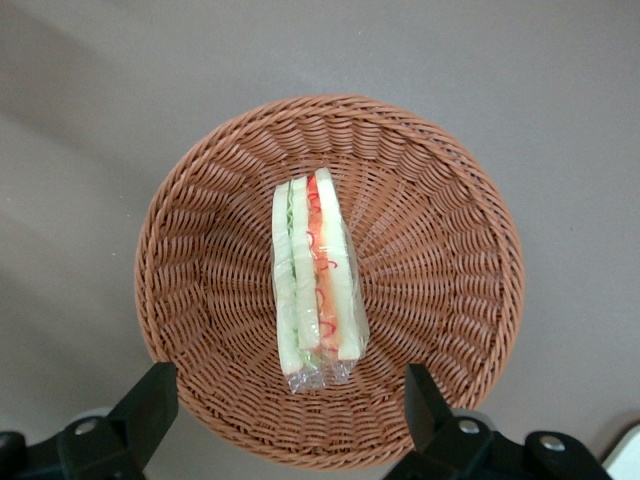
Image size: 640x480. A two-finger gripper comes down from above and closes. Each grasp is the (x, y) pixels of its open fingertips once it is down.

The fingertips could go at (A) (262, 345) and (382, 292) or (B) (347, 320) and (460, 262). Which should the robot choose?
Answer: A

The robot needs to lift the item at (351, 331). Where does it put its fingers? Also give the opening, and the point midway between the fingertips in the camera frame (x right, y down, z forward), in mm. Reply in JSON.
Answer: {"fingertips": [[269, 317], [363, 286]], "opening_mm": 63, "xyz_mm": [-4, 35, 242]}

